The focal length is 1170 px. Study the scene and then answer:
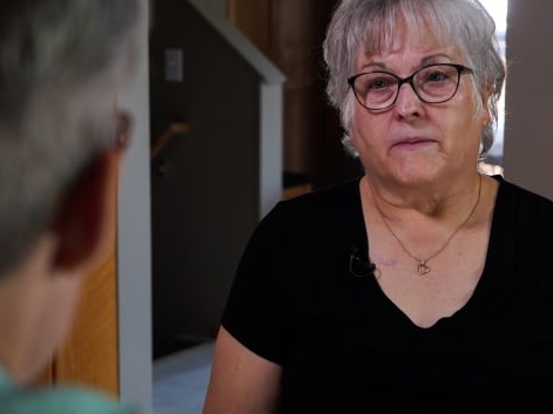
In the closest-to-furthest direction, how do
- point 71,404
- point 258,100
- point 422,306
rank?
point 71,404
point 422,306
point 258,100

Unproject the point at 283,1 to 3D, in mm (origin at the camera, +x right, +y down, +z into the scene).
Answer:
(30, -862, 4897)

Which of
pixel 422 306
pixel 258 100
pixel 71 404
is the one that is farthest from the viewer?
pixel 258 100

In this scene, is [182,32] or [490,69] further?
[182,32]

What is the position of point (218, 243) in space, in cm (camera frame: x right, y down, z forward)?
(-22, 14, 456)

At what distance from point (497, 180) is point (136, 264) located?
2.27 ft

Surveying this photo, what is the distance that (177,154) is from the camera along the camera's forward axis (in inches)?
182

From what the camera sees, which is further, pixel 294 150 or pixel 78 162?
pixel 294 150

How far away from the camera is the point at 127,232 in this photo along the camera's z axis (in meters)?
2.05

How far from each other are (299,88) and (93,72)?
179 inches

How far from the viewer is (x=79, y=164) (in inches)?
20.3

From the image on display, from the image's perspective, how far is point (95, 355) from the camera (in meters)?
1.79

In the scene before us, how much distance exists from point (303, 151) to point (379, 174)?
11.1 ft

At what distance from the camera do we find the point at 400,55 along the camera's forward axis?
1687mm

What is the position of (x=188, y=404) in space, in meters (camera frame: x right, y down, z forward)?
(-0.29, 0.65, 3.86)

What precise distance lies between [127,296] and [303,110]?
3.09 metres

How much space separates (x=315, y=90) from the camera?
16.8ft

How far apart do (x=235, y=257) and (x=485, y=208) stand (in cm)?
283

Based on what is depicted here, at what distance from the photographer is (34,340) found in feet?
1.75

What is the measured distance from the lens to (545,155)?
290 centimetres

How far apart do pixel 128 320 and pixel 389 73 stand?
681 mm

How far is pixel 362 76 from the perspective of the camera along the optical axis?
1.72 metres

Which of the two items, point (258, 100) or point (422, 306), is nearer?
point (422, 306)
